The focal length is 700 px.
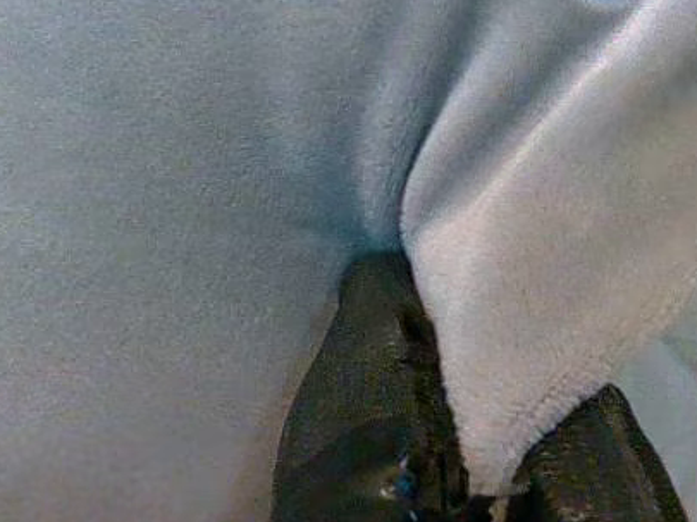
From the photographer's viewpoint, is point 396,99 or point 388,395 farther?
point 396,99

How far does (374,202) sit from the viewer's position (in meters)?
0.090

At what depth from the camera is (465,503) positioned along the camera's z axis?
0.063m

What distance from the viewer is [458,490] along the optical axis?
0.062 metres

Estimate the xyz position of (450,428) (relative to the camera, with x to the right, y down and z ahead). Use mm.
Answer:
(9, 15, 64)

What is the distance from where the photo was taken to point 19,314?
0.290 ft

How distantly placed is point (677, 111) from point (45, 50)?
0.074 m

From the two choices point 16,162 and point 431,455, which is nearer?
point 431,455

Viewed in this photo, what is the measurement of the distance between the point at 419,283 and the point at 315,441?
22 millimetres

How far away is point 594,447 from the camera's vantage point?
6.2cm

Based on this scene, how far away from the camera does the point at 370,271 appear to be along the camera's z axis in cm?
8.3

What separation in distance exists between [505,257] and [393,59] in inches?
1.20

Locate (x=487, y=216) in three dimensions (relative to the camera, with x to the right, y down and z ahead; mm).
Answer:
(14, -5, 71)

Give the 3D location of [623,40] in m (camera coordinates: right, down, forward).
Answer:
(0.029, -0.024, 0.072)

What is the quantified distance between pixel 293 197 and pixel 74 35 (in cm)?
3.3

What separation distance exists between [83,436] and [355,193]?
0.152 feet

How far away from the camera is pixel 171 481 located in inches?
3.72

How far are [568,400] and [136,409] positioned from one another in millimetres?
55

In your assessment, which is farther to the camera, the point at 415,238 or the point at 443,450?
the point at 415,238

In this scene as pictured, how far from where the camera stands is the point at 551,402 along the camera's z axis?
0.065m

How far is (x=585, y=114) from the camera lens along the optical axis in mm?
70
